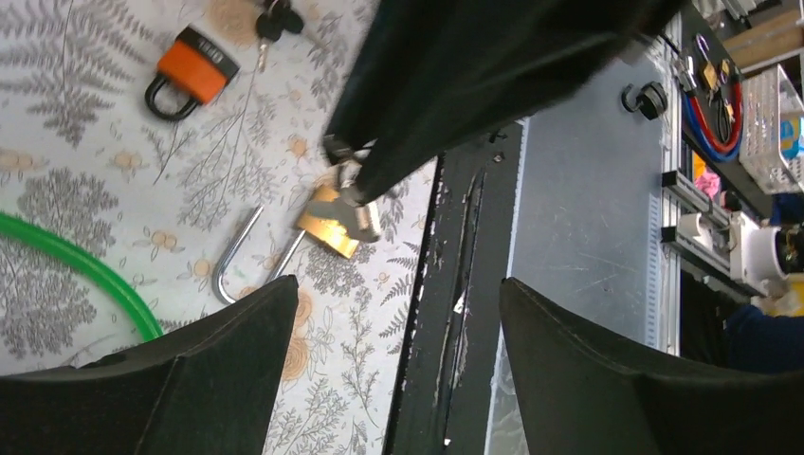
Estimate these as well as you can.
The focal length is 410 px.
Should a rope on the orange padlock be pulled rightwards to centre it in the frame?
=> yes
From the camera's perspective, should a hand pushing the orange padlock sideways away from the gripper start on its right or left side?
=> right
